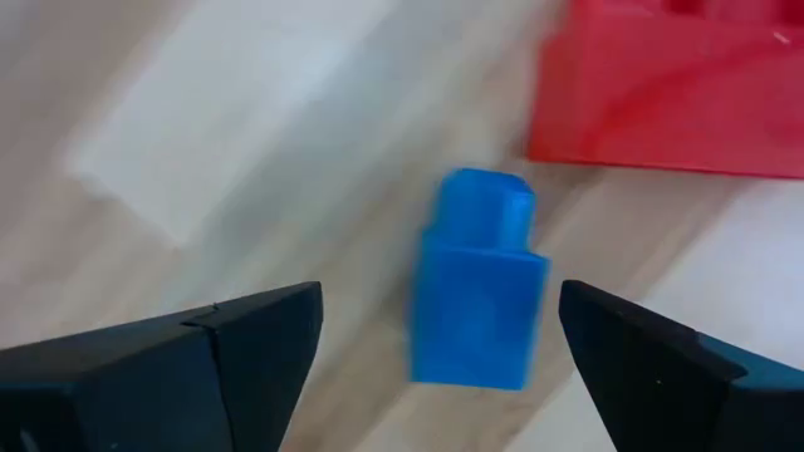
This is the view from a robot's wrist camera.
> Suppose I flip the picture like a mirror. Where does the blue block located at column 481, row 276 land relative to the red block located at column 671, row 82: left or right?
right
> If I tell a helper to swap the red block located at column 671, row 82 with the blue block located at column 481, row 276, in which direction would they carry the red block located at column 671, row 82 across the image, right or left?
left
